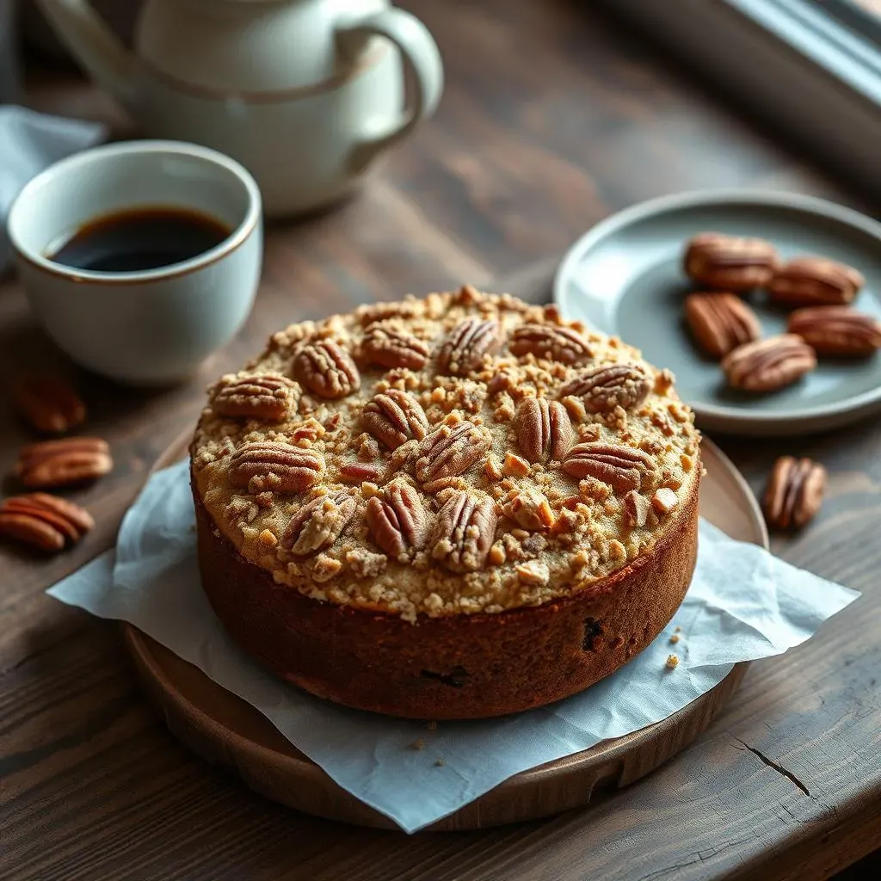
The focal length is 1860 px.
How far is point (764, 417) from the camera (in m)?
0.666
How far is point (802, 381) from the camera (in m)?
0.696
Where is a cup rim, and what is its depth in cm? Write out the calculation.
Location: (150, 273)
Endpoints: (6, 229), (260, 197)
Apparent size = sqrt((260 - 6)^2 + (229 - 197)^2) = 256 px
Physical size ≈ 9.3 cm
Depth = focal length * physical size / apparent size = 1860 * 9.3 / 256 = 67.6 cm
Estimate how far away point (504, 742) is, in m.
0.563
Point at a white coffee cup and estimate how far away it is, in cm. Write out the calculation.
Location: (151, 298)
Endpoints: (9, 215), (252, 298)
Apparent size = sqrt((252 - 9)^2 + (298 - 215)^2) = 257 px
Physical size ≈ 9.4 cm
Depth = focal length * physical size / apparent size = 1860 * 9.4 / 257 = 68.0 cm
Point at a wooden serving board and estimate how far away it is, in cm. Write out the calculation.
Location: (510, 798)
Endpoints: (188, 745), (743, 666)
Apparent size = sqrt((743 - 188)^2 + (745 - 666)^2) = 561 px
Physical size ≈ 17.1 cm
Depth = focal length * physical size / apparent size = 1860 * 17.1 / 561 = 56.7 cm
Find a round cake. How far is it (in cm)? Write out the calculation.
Location: (445, 505)
Endpoints: (198, 508), (695, 502)
Apparent size = sqrt((695 - 198)^2 + (508 - 502)^2) = 497 px
Physical size ≈ 15.2 cm
Depth = focal length * physical size / apparent size = 1860 * 15.2 / 497 = 56.9 cm
